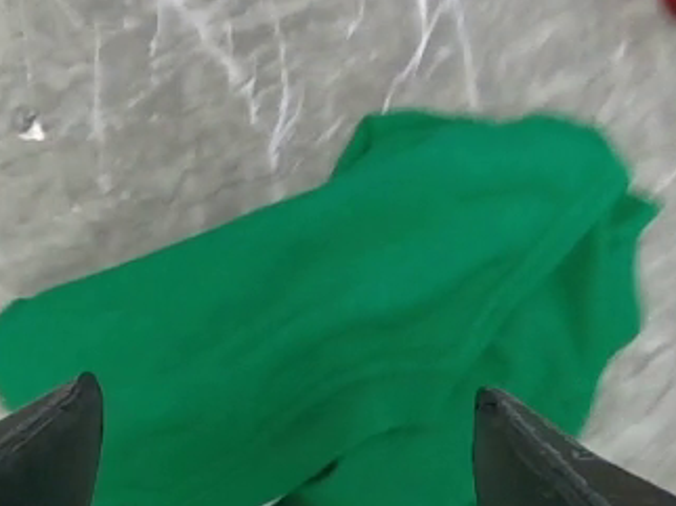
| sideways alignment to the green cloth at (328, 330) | 0.8 centimetres to the right |
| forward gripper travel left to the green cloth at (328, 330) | 9.3 centimetres |
